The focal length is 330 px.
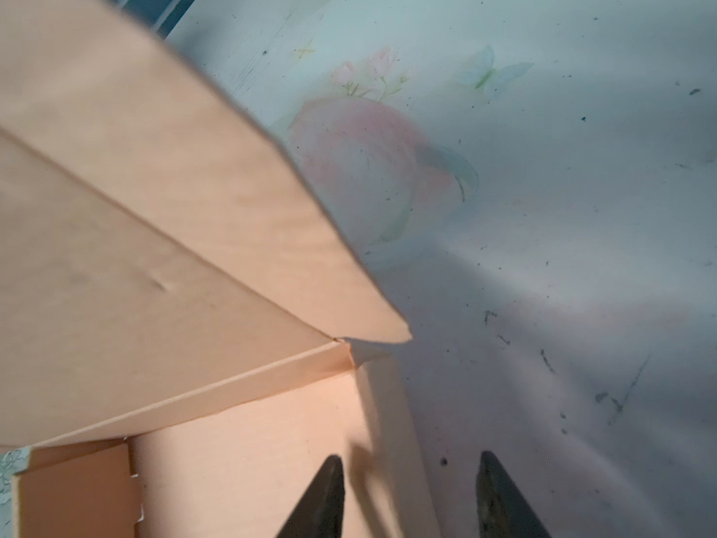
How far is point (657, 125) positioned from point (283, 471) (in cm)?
22.9

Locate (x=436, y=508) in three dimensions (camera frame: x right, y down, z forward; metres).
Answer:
(0.033, 0.094, 0.131)

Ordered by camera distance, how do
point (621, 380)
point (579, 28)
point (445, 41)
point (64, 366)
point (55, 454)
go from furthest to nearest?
point (445, 41) > point (579, 28) > point (55, 454) > point (621, 380) > point (64, 366)

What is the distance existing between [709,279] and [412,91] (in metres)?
0.201

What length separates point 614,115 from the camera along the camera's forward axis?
156 mm

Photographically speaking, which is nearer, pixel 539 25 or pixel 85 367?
pixel 85 367

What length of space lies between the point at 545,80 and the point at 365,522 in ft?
0.747

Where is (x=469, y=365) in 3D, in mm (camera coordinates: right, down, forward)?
(52, 42, 146)

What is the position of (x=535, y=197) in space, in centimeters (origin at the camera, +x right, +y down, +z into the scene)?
(9.2, -3.4, 16.0)

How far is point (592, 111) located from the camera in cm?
16.2

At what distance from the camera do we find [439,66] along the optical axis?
9.16 inches

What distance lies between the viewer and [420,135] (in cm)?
21.7

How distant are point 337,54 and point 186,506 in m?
0.321

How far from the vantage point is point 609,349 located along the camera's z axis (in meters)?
0.120

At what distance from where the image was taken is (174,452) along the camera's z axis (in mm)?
177

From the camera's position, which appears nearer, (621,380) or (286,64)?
(621,380)

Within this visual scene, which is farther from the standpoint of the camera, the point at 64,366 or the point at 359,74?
the point at 359,74

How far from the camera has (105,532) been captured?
16.9cm

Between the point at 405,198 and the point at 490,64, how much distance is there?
0.103m

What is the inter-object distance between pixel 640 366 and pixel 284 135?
0.285 metres

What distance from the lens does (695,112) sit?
13.7 cm

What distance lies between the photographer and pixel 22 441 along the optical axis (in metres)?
0.149

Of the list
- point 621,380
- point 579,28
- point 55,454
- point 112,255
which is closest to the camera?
point 112,255
